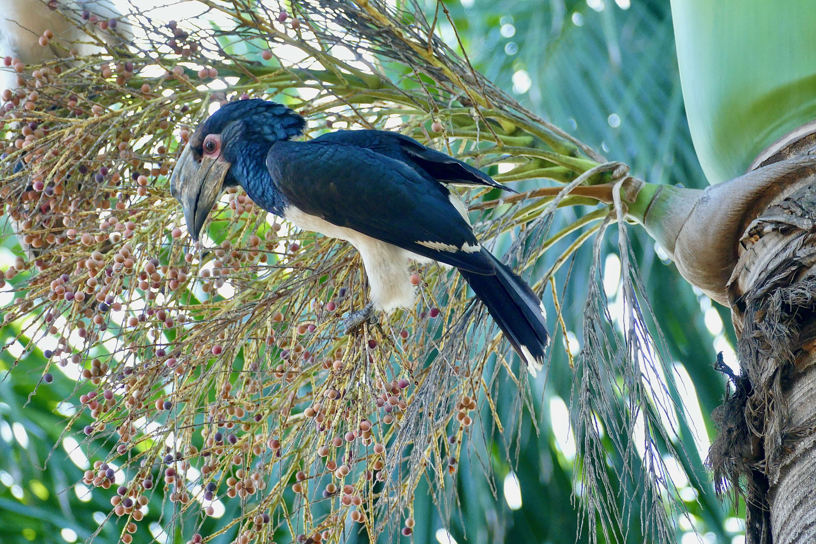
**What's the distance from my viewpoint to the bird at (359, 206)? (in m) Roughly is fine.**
1.33m

